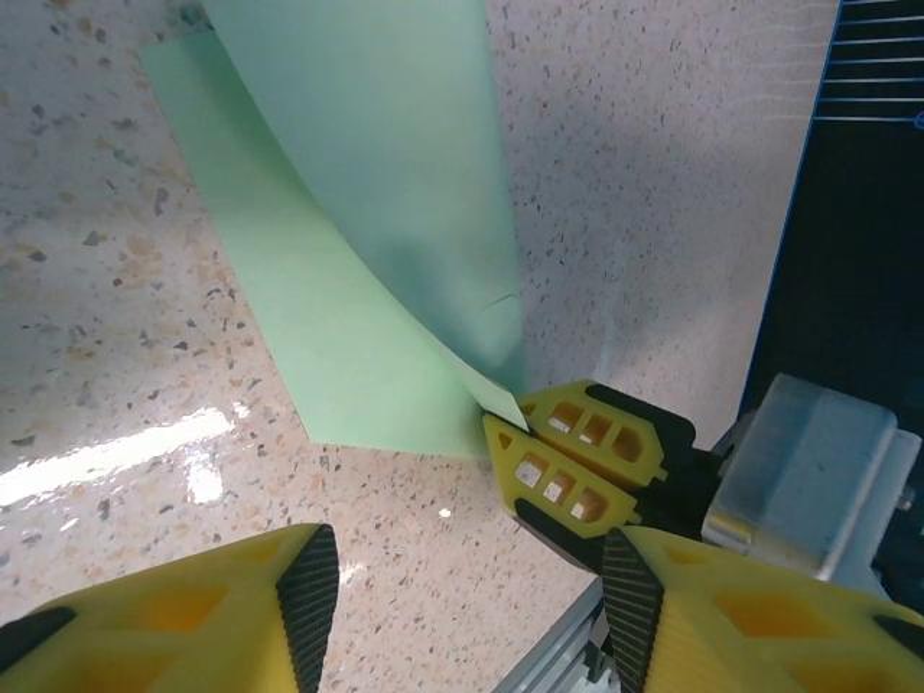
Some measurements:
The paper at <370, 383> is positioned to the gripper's left.
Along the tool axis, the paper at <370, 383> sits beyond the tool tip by three inches.
